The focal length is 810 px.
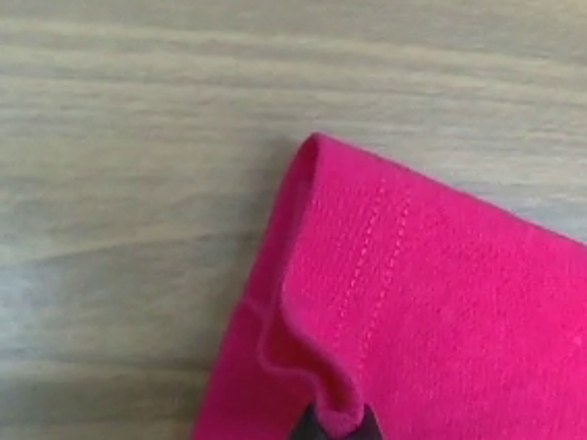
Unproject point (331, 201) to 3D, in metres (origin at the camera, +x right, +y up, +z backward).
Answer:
(0.009, 0.004, -0.177)

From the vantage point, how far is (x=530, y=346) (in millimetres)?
185

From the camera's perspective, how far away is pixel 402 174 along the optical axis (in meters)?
0.18

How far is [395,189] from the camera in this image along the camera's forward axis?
0.591ft

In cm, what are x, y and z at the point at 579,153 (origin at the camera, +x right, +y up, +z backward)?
(7.1, 1.6, -19.7)

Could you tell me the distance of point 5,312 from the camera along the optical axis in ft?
0.55

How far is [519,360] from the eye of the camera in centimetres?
18.4

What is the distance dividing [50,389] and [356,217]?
7.4cm

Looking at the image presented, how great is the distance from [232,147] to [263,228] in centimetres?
1.8

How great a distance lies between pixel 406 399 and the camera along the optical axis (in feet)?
0.59

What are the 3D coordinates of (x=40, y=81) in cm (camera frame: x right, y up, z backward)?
(-5.0, 2.7, -17.1)

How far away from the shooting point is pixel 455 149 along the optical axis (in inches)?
7.49

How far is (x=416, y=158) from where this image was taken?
188 mm

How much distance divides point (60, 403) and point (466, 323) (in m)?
0.09

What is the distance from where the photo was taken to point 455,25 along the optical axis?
0.19m

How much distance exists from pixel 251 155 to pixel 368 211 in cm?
2.8

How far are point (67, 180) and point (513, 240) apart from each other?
0.324 feet

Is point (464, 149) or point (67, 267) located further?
point (464, 149)

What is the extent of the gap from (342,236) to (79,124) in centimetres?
5.9
